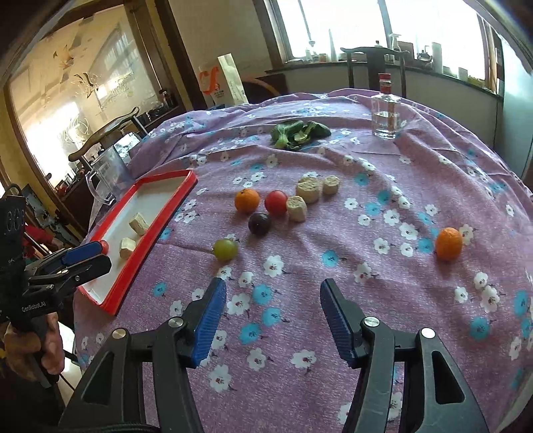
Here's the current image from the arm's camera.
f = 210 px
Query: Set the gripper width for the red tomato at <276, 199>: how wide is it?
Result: 0.03 m
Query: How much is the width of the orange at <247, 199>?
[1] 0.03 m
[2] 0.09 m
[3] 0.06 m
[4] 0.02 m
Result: 1
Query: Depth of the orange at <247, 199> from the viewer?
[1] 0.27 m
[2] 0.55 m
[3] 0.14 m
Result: 1
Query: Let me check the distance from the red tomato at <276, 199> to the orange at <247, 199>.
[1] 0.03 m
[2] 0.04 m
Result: 2
